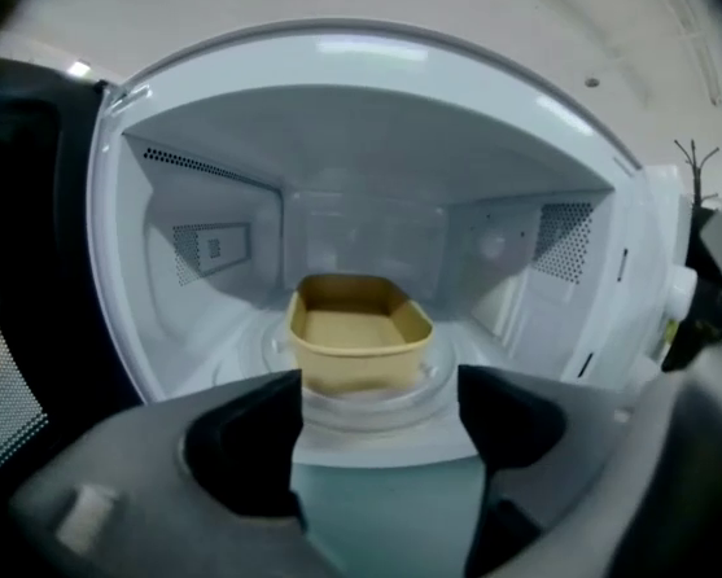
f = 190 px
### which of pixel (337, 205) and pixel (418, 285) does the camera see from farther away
pixel (418, 285)

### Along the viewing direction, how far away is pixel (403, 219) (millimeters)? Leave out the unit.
331

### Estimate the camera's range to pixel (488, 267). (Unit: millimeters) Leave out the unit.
202

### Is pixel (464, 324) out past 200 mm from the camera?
yep

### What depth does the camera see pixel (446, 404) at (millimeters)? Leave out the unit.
142

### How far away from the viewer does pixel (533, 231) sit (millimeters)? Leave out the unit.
131

